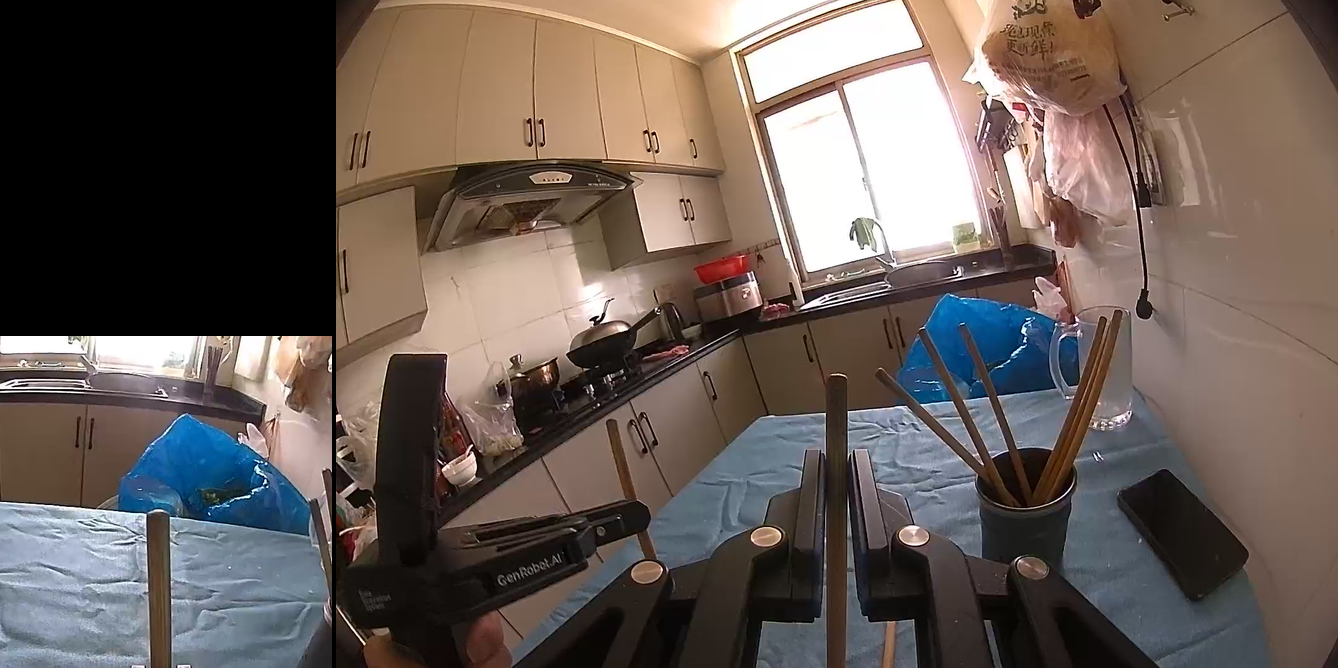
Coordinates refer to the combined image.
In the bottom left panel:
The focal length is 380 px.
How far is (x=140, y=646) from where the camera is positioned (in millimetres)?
360

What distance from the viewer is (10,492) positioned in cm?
155.1

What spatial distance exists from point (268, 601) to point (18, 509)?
1.371 feet

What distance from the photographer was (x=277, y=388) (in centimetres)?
139.6

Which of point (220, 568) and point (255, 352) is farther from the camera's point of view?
point (255, 352)

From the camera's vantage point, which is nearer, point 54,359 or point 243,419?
point 243,419

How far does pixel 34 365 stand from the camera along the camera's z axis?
1.904m

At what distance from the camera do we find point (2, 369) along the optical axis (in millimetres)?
1814

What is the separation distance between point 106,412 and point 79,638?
1.229 metres

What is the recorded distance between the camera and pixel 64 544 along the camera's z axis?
0.515m

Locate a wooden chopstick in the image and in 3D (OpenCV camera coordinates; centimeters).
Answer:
(158, 587), at (-0.2, 2.4, 10.5)

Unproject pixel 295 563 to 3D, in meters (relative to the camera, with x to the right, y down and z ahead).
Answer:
(0.208, 0.094, 0.574)

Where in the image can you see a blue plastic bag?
[207, 476]

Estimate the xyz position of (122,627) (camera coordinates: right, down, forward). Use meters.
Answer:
(-0.047, 0.133, 0.382)

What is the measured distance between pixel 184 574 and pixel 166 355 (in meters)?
1.745

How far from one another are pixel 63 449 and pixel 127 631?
1.241 meters

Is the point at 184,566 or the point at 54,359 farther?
the point at 54,359

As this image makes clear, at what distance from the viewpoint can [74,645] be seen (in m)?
0.344

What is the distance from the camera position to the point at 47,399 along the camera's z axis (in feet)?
4.645
